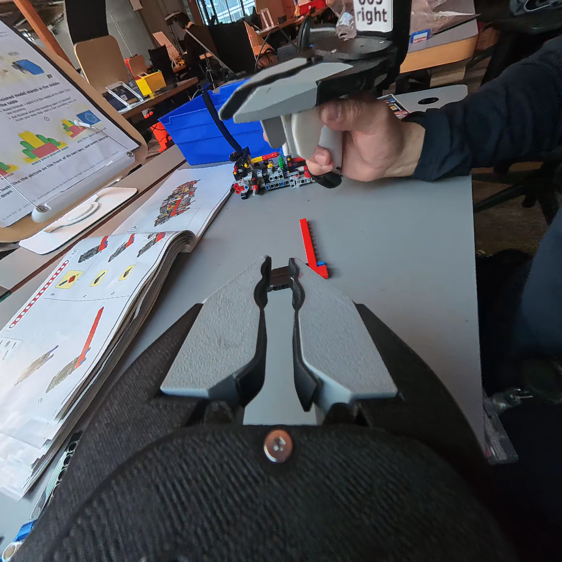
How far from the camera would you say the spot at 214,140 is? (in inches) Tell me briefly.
The camera is separated from the spot at 214,140 by 19.3 inches.
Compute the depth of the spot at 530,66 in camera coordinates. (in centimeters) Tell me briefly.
In this image, the depth of the spot at 530,66 is roughly 23.6 centimeters.
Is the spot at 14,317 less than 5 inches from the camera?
No.
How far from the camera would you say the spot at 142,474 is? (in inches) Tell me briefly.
Measured from the camera, the spot at 142,474 is 1.8 inches away.
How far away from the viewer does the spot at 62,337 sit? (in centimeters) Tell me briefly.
The distance from the camera to the spot at 62,337 is 25.2 centimeters.
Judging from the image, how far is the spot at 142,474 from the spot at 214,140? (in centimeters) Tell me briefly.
Measured in 3D, the distance from the spot at 142,474 to the spot at 214,140 is 56.5 centimeters.
